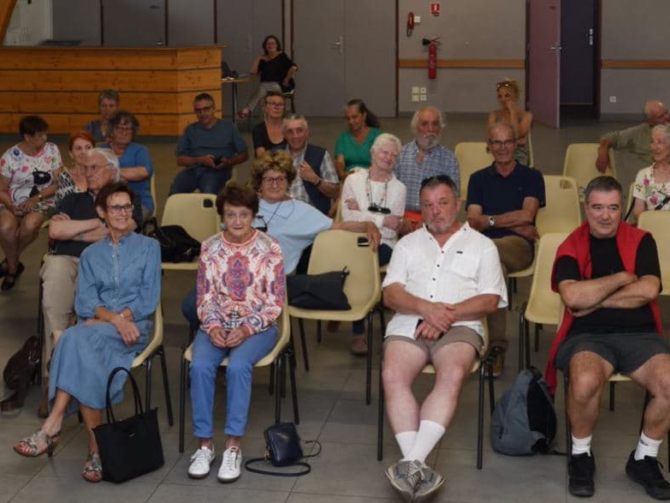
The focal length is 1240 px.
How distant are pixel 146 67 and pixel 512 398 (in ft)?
34.7

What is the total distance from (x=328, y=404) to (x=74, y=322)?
123cm

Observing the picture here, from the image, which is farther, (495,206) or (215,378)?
(495,206)

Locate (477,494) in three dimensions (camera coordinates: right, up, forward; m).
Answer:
(0.54, -0.92, 4.70)

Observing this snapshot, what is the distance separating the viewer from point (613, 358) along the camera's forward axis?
4.86 metres

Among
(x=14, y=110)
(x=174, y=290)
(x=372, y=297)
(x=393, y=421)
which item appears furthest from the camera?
(x=14, y=110)

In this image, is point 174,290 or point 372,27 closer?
point 174,290

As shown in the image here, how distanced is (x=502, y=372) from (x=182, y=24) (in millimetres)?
12985

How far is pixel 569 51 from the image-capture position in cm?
1893

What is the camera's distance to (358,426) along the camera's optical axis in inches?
215

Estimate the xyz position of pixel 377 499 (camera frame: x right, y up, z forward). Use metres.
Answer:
(0.16, -0.93, 4.68)

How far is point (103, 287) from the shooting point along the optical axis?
17.7 feet

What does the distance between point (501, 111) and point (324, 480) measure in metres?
4.71

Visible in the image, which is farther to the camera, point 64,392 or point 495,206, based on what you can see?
point 495,206

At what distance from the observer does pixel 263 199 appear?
624 cm

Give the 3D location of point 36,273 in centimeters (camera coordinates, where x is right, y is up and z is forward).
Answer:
(-198, -15, 823)

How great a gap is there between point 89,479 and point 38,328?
4.93 feet

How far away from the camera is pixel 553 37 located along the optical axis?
15.5 meters

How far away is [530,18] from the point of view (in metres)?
17.2

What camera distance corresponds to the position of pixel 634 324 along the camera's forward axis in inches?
196

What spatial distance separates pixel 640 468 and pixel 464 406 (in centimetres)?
108

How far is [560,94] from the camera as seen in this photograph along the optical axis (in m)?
19.2

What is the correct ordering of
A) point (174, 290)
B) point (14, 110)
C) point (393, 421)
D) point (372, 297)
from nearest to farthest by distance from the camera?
point (393, 421) → point (372, 297) → point (174, 290) → point (14, 110)
